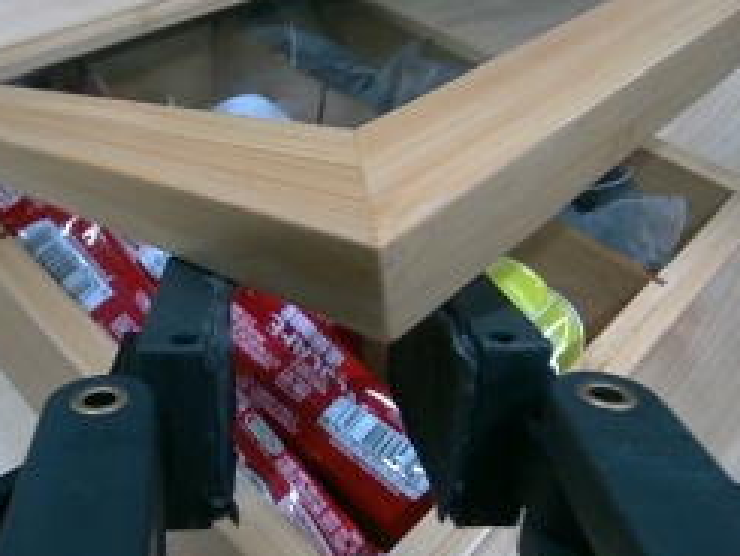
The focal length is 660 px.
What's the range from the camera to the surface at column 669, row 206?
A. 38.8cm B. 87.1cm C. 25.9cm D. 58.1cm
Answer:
C. 25.9cm
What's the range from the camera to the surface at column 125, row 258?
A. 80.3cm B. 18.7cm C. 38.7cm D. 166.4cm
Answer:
B. 18.7cm
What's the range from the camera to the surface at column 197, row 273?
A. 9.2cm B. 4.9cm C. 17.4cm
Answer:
A. 9.2cm
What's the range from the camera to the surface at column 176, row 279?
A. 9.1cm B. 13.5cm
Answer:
A. 9.1cm
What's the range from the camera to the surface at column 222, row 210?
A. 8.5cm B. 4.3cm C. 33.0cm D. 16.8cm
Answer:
A. 8.5cm
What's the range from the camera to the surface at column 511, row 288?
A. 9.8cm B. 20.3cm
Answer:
B. 20.3cm
